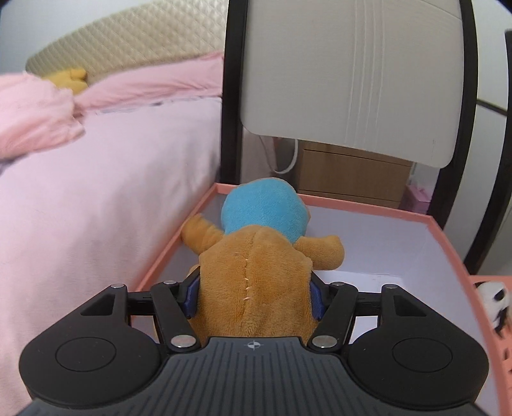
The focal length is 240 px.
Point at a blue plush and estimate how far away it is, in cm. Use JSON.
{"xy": [265, 203], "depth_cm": 19.7}
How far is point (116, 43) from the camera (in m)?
0.823
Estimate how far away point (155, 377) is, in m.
0.044
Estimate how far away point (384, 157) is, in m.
0.712
